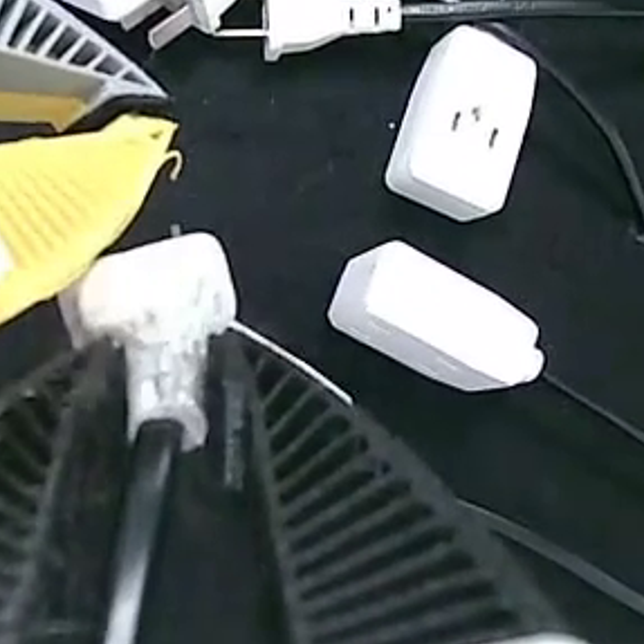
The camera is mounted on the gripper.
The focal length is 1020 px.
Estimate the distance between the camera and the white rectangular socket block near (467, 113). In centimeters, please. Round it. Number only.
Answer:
28
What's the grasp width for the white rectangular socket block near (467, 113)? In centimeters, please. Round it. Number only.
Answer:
3
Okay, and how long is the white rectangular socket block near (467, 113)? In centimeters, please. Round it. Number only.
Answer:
5
